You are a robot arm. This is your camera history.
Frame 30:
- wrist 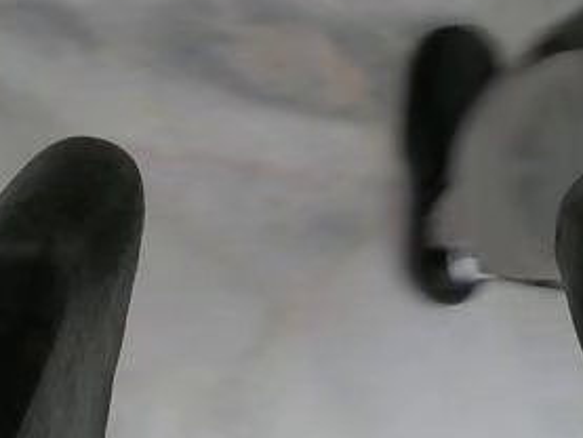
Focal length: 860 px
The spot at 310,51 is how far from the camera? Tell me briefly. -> Looks like 61.7 centimetres.
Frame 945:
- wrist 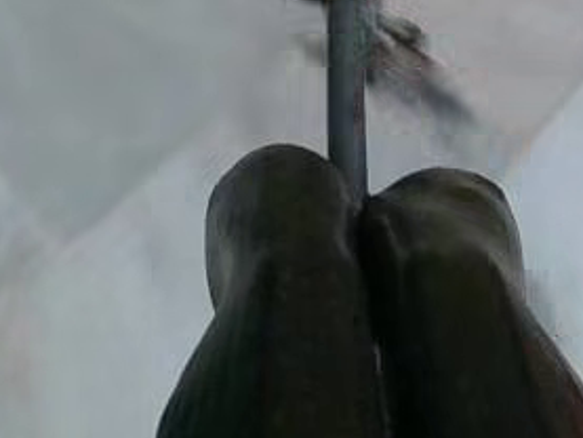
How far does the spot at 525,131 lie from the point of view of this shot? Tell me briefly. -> Estimated at 70.4 centimetres.
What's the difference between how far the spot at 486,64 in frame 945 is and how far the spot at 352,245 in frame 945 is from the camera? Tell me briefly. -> That's about 63.1 centimetres.
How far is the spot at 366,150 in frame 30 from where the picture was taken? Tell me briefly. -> Around 62.9 centimetres.
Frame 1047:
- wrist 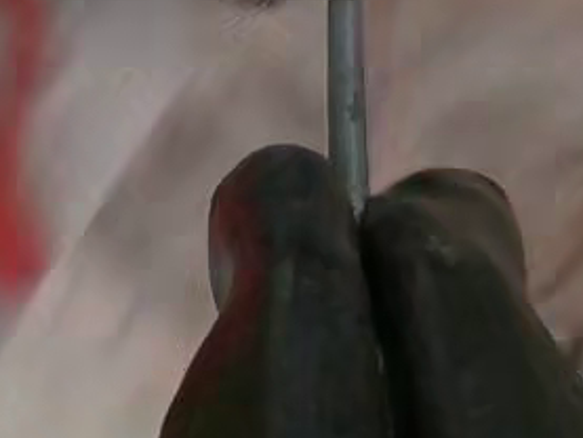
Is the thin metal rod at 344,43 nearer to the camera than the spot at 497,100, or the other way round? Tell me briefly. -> The nearer one is the thin metal rod at 344,43.
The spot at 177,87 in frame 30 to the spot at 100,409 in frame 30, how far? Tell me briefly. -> It comes to 55.4 centimetres.
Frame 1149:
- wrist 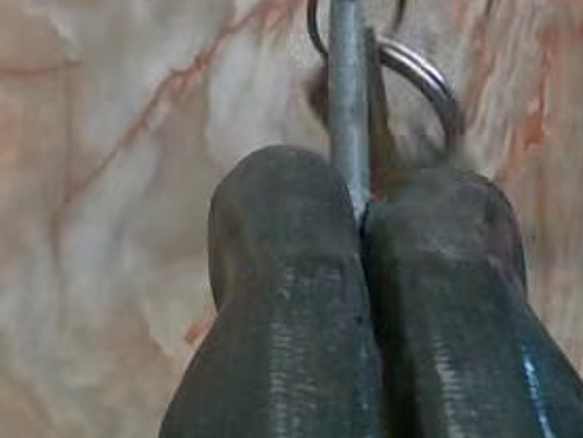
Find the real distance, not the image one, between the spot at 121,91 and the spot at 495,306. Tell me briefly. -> I get 22.2 centimetres.
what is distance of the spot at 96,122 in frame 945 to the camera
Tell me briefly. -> 70.5 centimetres, roughly.
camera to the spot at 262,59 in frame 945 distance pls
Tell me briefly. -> Around 71.2 centimetres.
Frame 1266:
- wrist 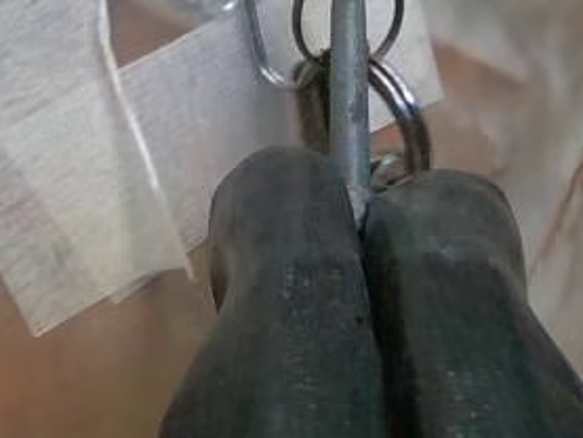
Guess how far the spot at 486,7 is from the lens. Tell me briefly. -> It's roughly 17.6 centimetres from the lens.
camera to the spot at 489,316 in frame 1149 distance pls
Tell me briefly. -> Roughly 6.7 centimetres from the viewpoint.
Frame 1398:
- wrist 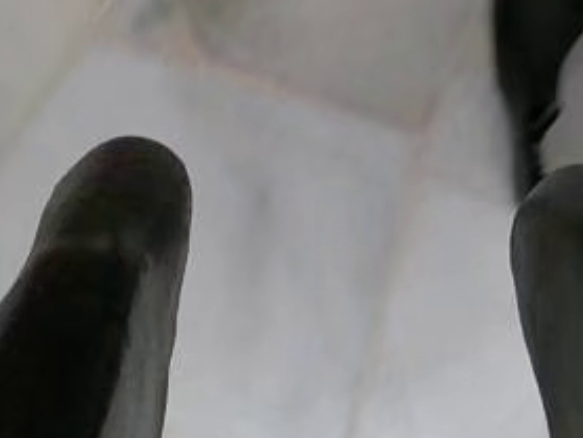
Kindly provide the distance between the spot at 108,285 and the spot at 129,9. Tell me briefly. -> It's about 57.8 centimetres.
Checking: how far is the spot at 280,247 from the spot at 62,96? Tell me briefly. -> It comes to 20.0 centimetres.
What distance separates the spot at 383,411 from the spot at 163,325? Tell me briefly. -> Straight line: 62.0 centimetres.
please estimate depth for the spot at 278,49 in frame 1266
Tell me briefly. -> I'd estimate 13.7 centimetres.
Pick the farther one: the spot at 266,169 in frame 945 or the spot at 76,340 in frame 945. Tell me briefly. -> I think the spot at 76,340 in frame 945.
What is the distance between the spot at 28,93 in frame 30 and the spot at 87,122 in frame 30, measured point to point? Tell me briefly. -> Just about 5.0 centimetres.
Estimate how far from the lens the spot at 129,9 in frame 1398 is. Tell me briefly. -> It's about 61.8 centimetres away.
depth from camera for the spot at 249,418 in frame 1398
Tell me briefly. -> 69.7 centimetres from the camera.
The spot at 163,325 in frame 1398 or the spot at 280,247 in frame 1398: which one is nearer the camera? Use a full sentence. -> It looks like the spot at 163,325 in frame 1398 is nearer.
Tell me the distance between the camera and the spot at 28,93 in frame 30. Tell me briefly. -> Approximately 63.5 centimetres.
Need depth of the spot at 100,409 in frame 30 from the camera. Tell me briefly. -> Depth: 8.8 centimetres.
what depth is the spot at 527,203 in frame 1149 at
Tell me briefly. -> It's 66.1 centimetres away.
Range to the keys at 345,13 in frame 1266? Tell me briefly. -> Roughly 12.8 centimetres from the viewpoint.
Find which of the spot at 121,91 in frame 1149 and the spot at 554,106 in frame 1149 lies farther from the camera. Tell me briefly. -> The spot at 554,106 in frame 1149, I'd say.
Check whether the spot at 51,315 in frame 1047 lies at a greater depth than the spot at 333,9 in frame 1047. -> Yes.
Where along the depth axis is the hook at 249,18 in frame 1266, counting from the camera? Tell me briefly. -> Somewhere near 13.1 centimetres.
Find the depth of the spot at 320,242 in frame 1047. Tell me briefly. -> Approximately 7.7 centimetres.
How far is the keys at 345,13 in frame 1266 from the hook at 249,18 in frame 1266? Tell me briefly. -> Roughly 1.5 centimetres.
